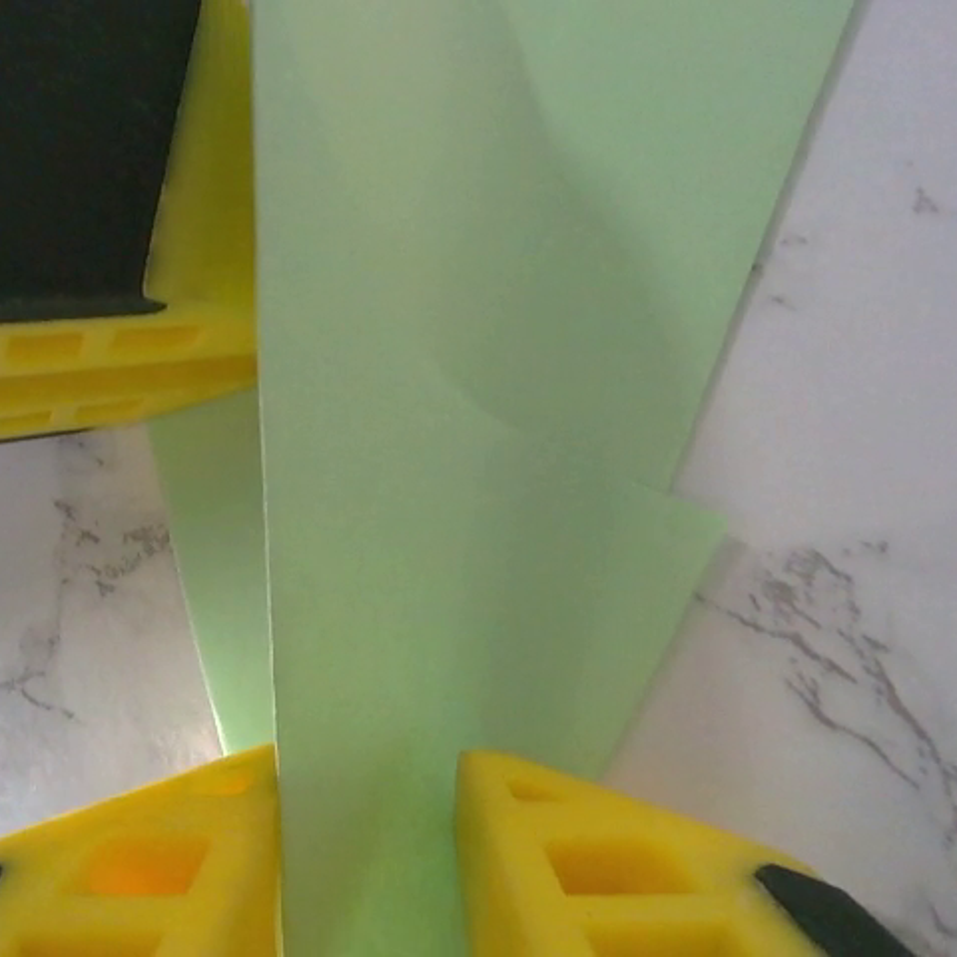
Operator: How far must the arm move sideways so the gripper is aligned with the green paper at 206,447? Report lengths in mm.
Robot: left 28
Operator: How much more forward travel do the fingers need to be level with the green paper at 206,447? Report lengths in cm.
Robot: 5
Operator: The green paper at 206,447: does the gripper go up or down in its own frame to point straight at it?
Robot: up
